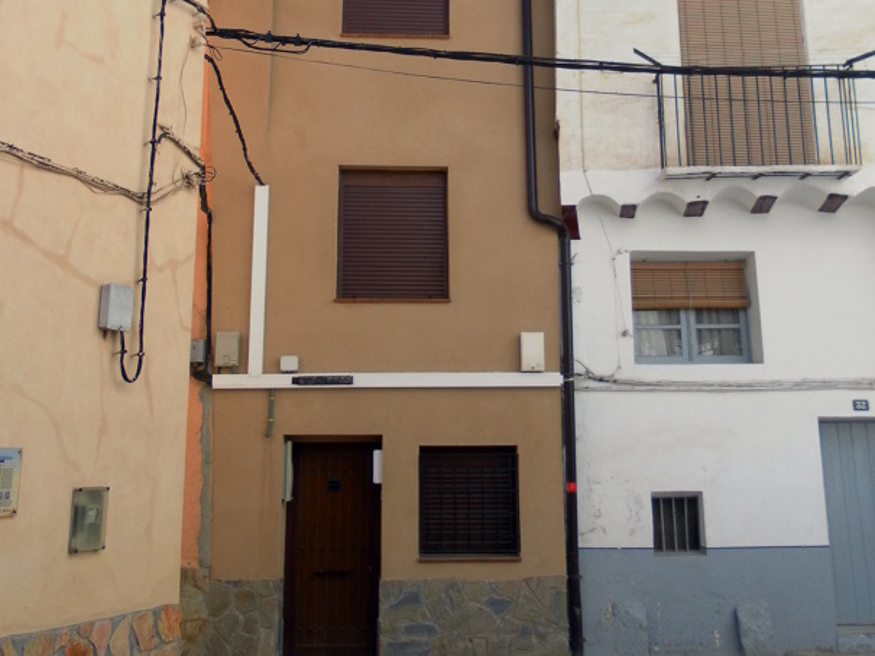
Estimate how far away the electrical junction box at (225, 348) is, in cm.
1022.1
